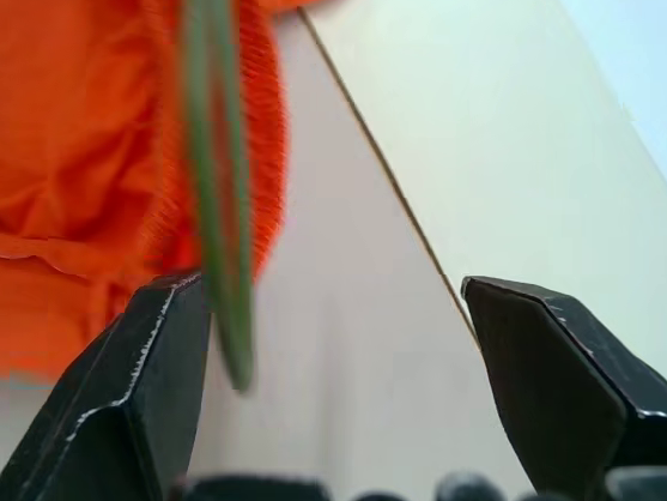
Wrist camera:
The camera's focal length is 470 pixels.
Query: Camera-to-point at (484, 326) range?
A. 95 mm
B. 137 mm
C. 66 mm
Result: A
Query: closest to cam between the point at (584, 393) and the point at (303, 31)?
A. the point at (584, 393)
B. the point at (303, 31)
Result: A
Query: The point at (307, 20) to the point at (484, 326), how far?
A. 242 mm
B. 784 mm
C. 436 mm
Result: A
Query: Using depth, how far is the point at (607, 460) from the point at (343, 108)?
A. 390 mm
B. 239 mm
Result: B
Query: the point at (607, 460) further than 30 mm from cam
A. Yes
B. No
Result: A
